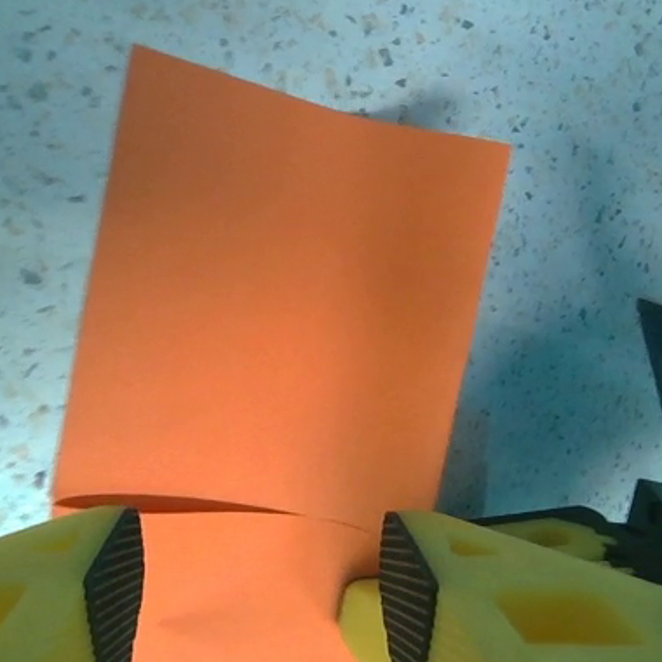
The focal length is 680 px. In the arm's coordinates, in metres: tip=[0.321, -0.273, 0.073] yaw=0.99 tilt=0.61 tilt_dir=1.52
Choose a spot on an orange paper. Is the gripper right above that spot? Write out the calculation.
Orange paper: at (293, 253)
Spot straight below the gripper: (113, 407)
Gap right in the image ≈ 0.044 m
Gap up in the image ≈ 0.031 m
Image right, in the arm's axes = (cos(yaw), sin(yaw)) = (cos(0.99), sin(0.99)) = (0.549, 0.836)
Image up, in the arm's axes = (-sin(yaw), cos(yaw)) = (-0.836, 0.549)
Move = gap right × image right + gap up × image up = 0.044 × (0.549, 0.836) + 0.031 × (-0.836, 0.549) = (-0.002, 0.054) m
Goal = tip + move = (0.321, -0.273) + (-0.002, 0.054) = (0.319, -0.219) m
Distance to move = √((-0.002)² + 0.054²) = 0.054 m
Lined up (within 0.02 m)? 0.054 ≥ 0.02, so no
